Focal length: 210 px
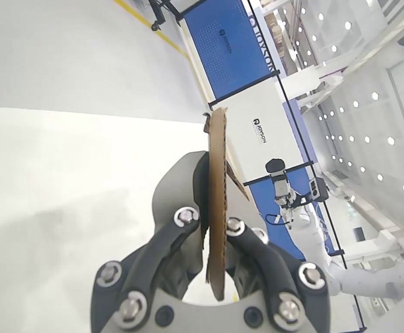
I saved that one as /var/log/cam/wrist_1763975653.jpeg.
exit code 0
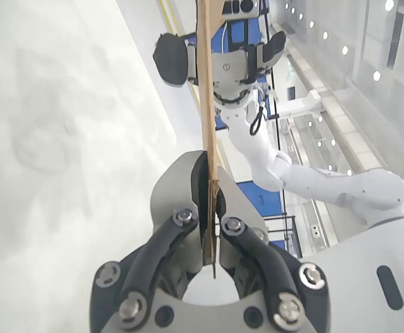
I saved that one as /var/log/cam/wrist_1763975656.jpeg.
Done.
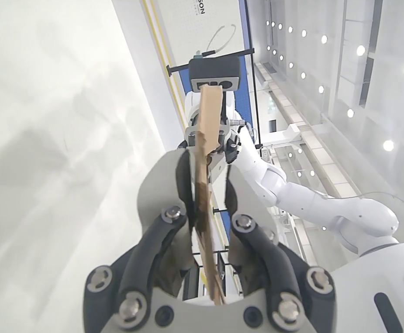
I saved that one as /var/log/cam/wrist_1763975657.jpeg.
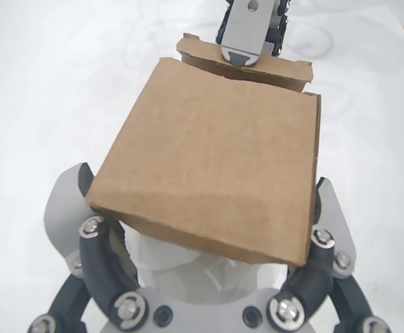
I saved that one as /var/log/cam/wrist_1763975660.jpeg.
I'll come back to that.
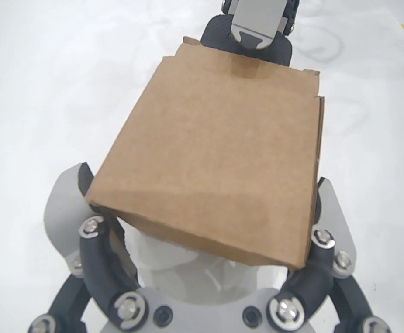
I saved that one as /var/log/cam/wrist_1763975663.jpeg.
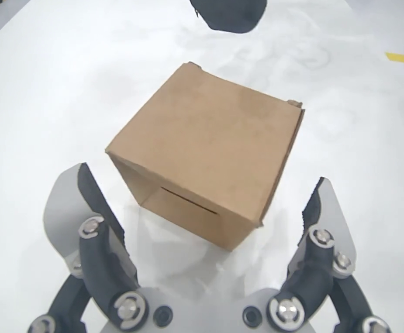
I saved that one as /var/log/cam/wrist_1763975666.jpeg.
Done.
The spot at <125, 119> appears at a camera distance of 21.1 cm.
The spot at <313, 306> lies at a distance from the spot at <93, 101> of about 24.7 cm.
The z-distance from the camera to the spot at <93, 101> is 22.2 cm.
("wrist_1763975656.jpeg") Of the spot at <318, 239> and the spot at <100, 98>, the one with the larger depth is the spot at <318, 239>.
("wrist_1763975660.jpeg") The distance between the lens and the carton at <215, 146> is 8.4 cm.
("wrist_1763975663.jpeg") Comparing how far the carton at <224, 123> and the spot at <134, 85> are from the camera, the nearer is the carton at <224, 123>.
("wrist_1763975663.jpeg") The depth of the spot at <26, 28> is 23.7 cm.
